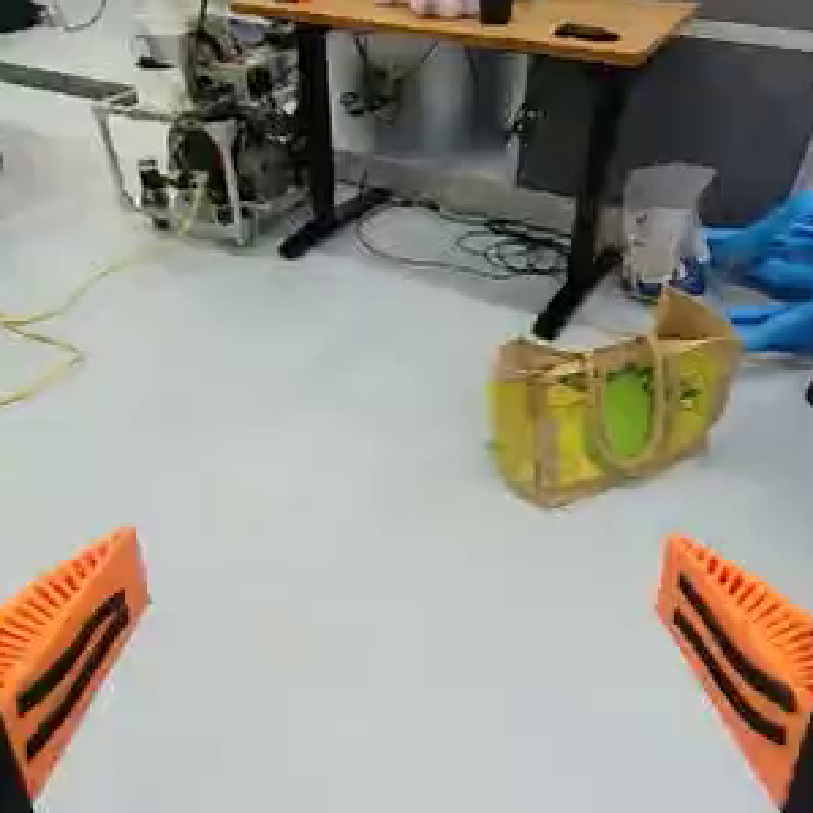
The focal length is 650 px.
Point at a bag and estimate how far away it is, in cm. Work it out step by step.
Position in the image: (588, 420)
Endpoints: (496, 435), (737, 358)
Size in the image = sqrt((737 - 496)^2 + (435 - 358)^2) = 253 px
Physical size: about 49.0 cm
Depth = focal length * physical size / size in the image = 650 * 49.0 / 253 = 125.9 cm
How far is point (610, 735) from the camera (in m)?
0.98
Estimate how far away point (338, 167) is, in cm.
253.3
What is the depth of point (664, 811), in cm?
90.0
